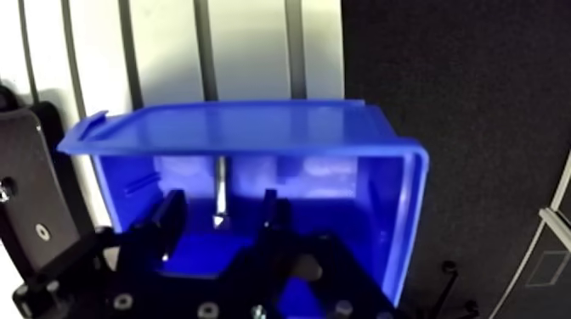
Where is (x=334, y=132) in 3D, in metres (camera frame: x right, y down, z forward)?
(0.020, -0.014, 0.123)

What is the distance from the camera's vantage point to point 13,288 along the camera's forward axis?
308mm

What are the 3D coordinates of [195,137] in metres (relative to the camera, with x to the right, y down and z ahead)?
(-0.035, -0.013, 0.128)

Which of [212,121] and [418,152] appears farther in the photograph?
[212,121]

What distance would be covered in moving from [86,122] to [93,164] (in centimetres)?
7.7

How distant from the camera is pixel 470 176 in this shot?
45.53 inches

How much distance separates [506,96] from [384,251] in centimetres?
121.6

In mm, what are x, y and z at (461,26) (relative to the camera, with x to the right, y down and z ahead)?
(618, -488, 919)

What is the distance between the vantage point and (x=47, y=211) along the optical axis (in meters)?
0.234

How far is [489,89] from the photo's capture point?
998mm

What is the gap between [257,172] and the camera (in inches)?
7.73

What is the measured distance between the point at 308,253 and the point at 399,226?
0.038 m

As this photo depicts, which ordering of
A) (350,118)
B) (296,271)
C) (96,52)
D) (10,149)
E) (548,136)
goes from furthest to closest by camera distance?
(548,136), (10,149), (96,52), (350,118), (296,271)

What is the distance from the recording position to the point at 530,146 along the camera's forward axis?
1.063 meters

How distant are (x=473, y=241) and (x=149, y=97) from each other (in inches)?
59.51

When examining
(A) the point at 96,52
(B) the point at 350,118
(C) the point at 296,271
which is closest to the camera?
(C) the point at 296,271

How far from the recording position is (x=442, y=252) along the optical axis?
132.7 centimetres

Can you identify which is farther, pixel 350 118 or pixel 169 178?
pixel 169 178

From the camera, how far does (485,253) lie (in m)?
1.310

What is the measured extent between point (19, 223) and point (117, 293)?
0.919ft

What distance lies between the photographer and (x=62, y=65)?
18.1cm

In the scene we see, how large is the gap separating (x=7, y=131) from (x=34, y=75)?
0.215ft

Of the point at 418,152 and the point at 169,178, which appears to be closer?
the point at 418,152
